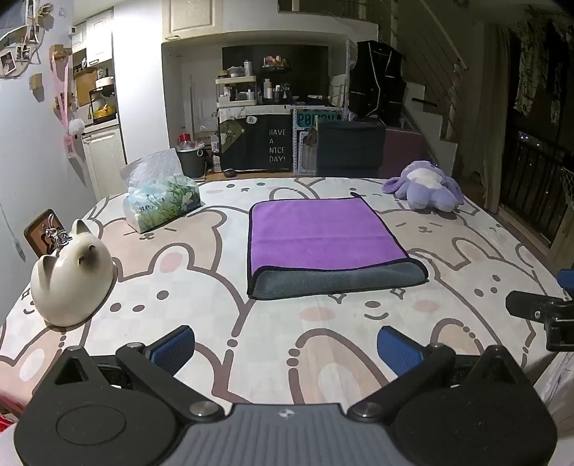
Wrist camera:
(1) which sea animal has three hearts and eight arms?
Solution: an octopus
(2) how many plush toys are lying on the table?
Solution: just one
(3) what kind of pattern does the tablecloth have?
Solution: it has wavy brown bands, rounded pinkish patches and thin dark outlines on a pale background.
(4) which of the white cat-shaped ceramic at (69, 278) and the purple towel at (323, 234) does the camera see from farther away
Solution: The purple towel.
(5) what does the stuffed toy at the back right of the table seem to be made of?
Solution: soft plush fabric
